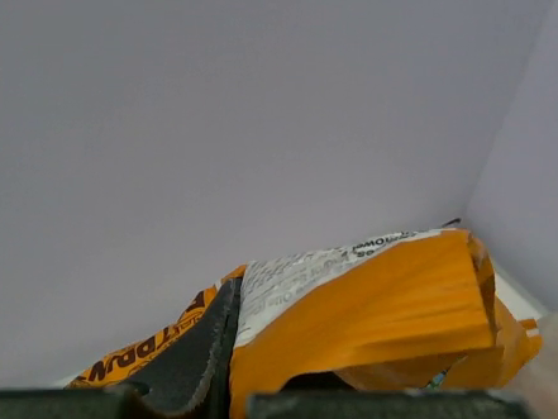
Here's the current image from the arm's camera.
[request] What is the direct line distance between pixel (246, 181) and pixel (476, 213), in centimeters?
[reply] 53.5 centimeters
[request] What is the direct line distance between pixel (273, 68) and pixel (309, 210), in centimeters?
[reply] 25.1 centimeters
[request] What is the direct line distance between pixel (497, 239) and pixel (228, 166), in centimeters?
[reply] 58.5 centimeters
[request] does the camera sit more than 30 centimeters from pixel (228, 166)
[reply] yes
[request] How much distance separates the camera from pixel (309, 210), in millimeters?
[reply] 726 millimeters
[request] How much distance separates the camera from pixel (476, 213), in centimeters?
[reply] 95.0 centimeters
